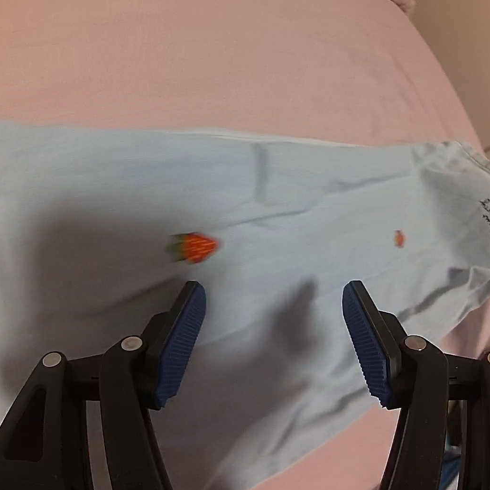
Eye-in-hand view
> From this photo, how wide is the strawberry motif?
0.6 in
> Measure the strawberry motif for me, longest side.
1.0 in
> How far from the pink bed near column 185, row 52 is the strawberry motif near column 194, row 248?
5.7 in
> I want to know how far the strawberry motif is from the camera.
5.6 in
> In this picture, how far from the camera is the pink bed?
7.4 in
